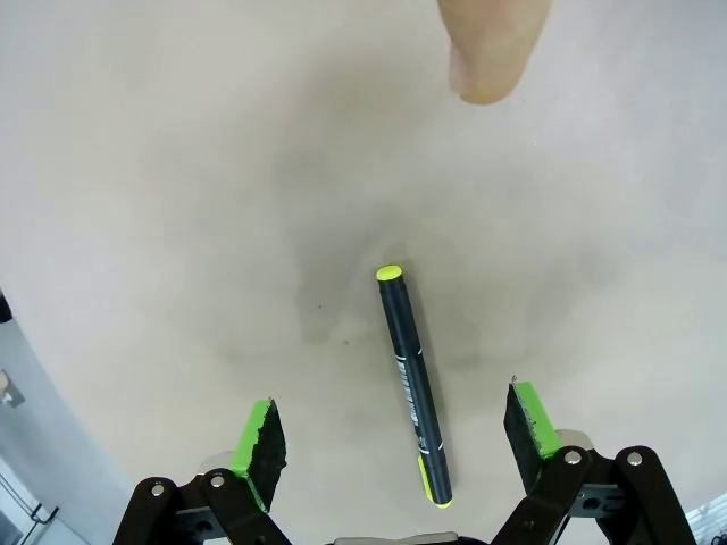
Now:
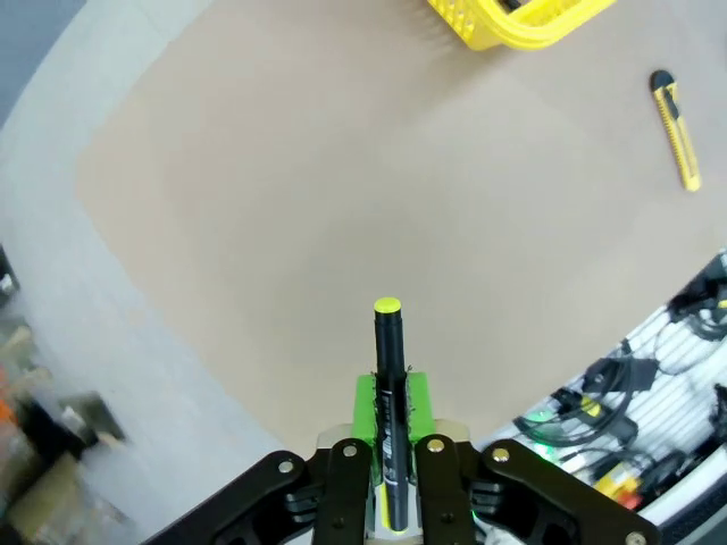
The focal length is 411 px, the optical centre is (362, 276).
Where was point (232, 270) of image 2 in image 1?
[71, 137]
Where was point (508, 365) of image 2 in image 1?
hidden
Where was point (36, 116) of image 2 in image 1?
out of view
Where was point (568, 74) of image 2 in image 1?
out of view
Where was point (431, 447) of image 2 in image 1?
on the gripper
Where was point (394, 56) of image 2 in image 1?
out of view
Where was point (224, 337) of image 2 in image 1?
[43, 281]
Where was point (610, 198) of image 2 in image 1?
out of view
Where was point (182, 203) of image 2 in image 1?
out of view
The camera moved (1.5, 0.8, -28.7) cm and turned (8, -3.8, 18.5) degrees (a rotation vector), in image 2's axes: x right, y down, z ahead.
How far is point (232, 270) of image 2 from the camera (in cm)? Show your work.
In image 1: (71, 137)
Lens distortion: too large to triangulate
Depth ~ 44.4 cm
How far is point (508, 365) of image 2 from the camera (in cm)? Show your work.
In image 1: hidden, so can't triangulate
Depth ~ 45.0 cm
